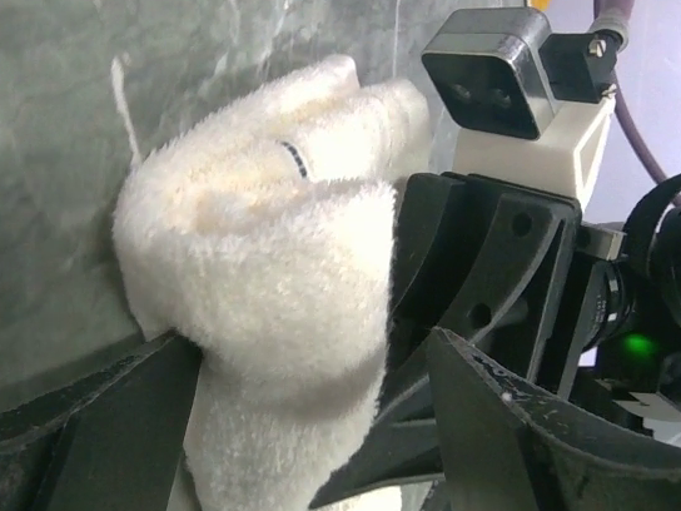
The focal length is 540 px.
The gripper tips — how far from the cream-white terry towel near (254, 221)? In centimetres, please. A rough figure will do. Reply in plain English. Approximately 4 centimeters.
